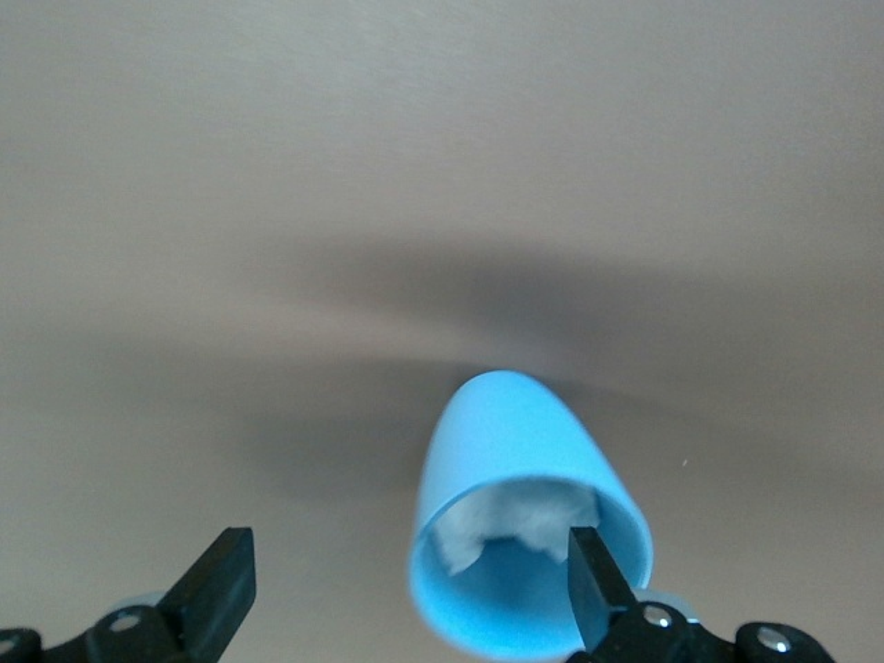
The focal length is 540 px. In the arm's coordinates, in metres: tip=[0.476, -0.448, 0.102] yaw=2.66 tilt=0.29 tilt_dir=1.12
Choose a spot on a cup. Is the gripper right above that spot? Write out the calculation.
Cup: at (514, 456)
Going straight down, the gripper lands at: (415, 502)
Offset right in the image ≈ 0.034 m
Offset up in the image ≈ 0.013 m
Image right, in the arm's axes = (cos(yaw), sin(yaw)) = (cos(2.66), sin(2.66)) = (-0.886, 0.463)
Image up, in the arm's axes = (-sin(yaw), cos(yaw)) = (-0.463, -0.886)
Move = offset right * image right + offset up * image up = 0.034 * (-0.886, 0.463) + 0.013 * (-0.463, -0.886) = (-0.036, 0.004) m
New position = tip + move = (0.476, -0.448) + (-0.036, 0.004) = (0.440, -0.444) m
Distance to move = sqrt((-0.036)^2 + 0.004^2) = 0.036 m
Lined up (within 0.02 m)? 0.036 >= 0.02, so no
